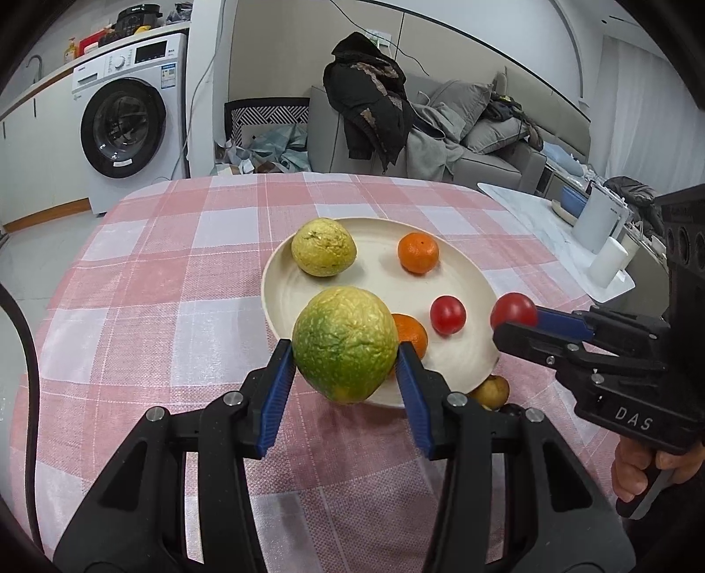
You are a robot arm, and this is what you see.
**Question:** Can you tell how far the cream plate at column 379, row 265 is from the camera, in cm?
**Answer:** Along the camera's viewing axis, the cream plate at column 379, row 265 is 25.8 centimeters out.

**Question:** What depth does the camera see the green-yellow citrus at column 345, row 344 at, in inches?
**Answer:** Along the camera's viewing axis, the green-yellow citrus at column 345, row 344 is 3.8 inches out.

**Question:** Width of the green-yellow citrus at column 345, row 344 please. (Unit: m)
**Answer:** The real-world width of the green-yellow citrus at column 345, row 344 is close to 0.044 meters.

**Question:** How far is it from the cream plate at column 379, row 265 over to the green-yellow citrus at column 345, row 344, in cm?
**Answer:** A straight line from the cream plate at column 379, row 265 to the green-yellow citrus at column 345, row 344 would be 16.9 centimeters long.

